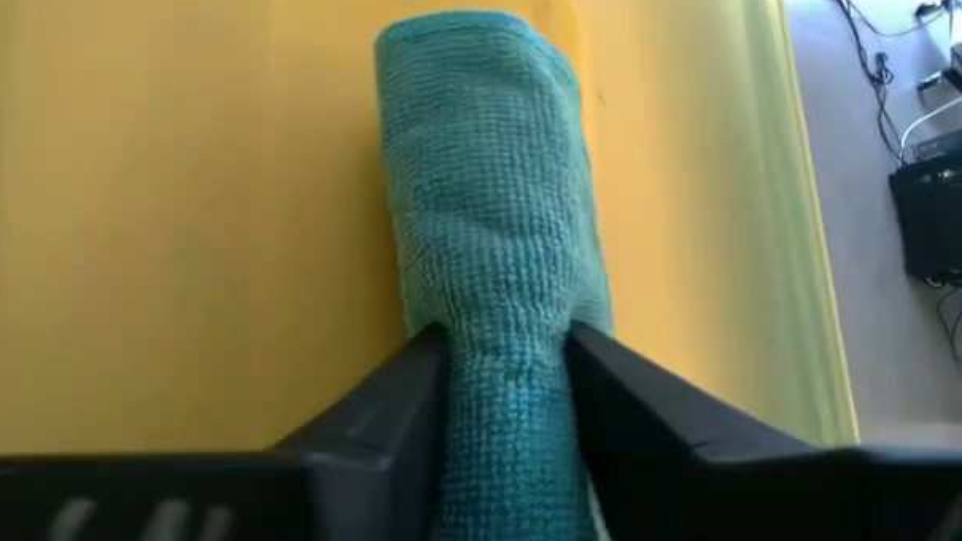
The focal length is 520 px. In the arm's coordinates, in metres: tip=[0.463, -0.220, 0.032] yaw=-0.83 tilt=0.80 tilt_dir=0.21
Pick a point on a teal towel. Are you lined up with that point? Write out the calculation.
Teal towel: at (492, 207)
Spot straight below the gripper: (506, 345)
Error right in the image: about -0.013 m
Error up in the image: about 0.023 m
Image right, in the arm's axes = (cos(yaw), sin(yaw)) = (cos(-0.83), sin(-0.83)) = (0.675, -0.738)
Image up, in the arm's axes = (-sin(yaw), cos(yaw)) = (0.738, 0.675)
Move = error right * image right + error up * image up = -0.013 * (0.675, -0.738) + 0.023 * (0.738, 0.675) = (0.008, 0.025) m
Target = tip + move = (0.463, -0.220) + (0.008, 0.025) = (0.471, -0.195) m
Distance to move = sqrt(0.008^2 + 0.025^2) = 0.026 m
Lined up (within 0.02 m)? 0.026 >= 0.02, so no
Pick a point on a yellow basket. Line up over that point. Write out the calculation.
Yellow basket: at (167, 207)
Spot straight below the gripper: (506, 345)
Error right in the image: about -0.069 m
Error up in the image: about 0.030 m
Image right, in the arm's axes = (cos(yaw), sin(yaw)) = (cos(-0.83), sin(-0.83)) = (0.675, -0.738)
Image up, in the arm's axes = (-sin(yaw), cos(yaw)) = (0.738, 0.675)
Move = error right * image right + error up * image up = -0.069 * (0.675, -0.738) + 0.030 * (0.738, 0.675) = (-0.024, 0.071) m
Target = tip + move = (0.463, -0.220) + (-0.024, 0.071) = (0.439, -0.149) m
Distance to move = sqrt((-0.024)^2 + 0.071^2) = 0.075 m
Lined up before the move (within 0.02 m)? 0.075 >= 0.02, so no
